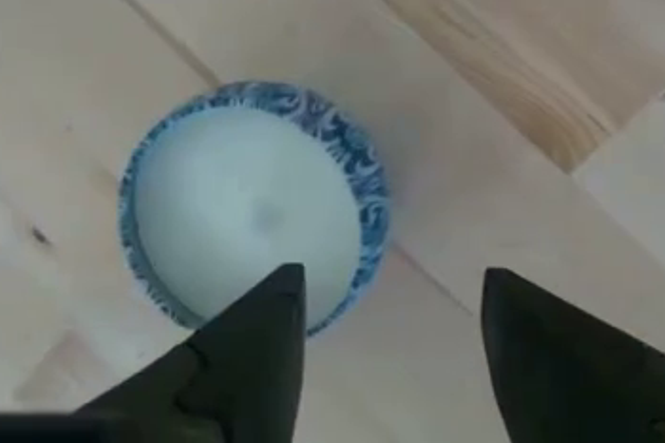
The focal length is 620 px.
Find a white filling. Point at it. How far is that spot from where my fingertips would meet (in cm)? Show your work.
Where the fingertips would meet: pixel (396, 291), depth ≈ 10.9 cm
White filling: pixel (251, 202), depth ≈ 14.2 cm
Forward = object depth − fingertip depth = 14.2 − 10.9 = 3.3 cm
Right of the fingertips ≈ -3.0 cm
Down from the fingertips ≈ -1.5 cm
Straight-line distance = √(forward² + right² + down²) = √(3.3² + (-3.0)² + (-1.5)²) = 4.7 cm
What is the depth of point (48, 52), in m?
0.176
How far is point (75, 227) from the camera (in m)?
0.188
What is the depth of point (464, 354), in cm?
17.2
